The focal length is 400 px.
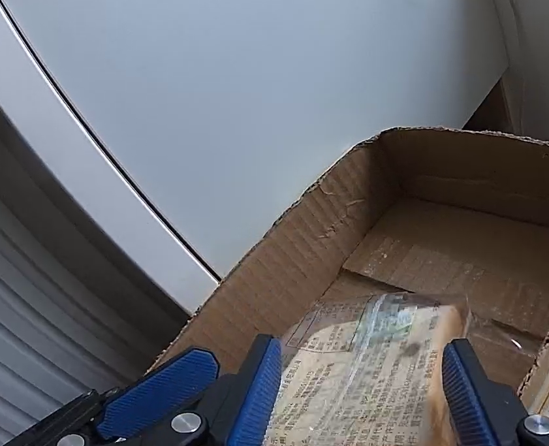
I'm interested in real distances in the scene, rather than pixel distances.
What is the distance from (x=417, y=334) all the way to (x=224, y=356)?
0.430 feet

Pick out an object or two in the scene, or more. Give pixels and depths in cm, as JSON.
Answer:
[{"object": "wrapped bread", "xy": [366, 400], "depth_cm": 12.7}, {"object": "cardboard box", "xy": [422, 159], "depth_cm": 26.4}]

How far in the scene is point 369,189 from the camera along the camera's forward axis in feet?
0.934

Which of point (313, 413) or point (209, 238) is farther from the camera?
point (209, 238)

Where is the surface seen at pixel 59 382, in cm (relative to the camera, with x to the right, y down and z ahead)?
(-27.0, 18.3, 41.0)

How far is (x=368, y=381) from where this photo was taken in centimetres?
13.6

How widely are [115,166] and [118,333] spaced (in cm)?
24.1

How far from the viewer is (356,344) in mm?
162

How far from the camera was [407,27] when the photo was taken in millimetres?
437

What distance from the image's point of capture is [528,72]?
58.3 centimetres

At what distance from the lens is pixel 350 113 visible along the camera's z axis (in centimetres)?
41.5

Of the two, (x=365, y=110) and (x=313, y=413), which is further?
(x=365, y=110)

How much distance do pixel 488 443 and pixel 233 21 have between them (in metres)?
0.342

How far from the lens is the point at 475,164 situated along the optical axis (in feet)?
0.752

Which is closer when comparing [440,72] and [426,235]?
[426,235]

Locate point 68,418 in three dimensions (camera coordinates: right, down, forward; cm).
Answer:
(-9.3, 8.0, 14.2)

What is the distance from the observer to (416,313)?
0.543ft

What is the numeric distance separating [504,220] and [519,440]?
0.200 m
